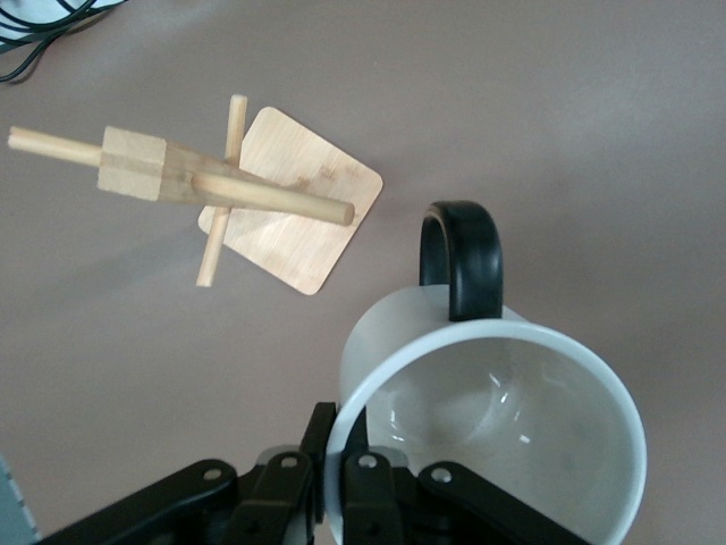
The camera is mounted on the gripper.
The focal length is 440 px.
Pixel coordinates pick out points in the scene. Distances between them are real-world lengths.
The straight-line distance between the spot at (269, 408) and the spot at (261, 131) is 13.0 inches.
The distance separating the spot at (366, 470) and the spot at (541, 195) is roughly 18.3 inches.
Measured point to point, the spot at (169, 427) and the spot at (144, 396) are 1.9 inches apart.
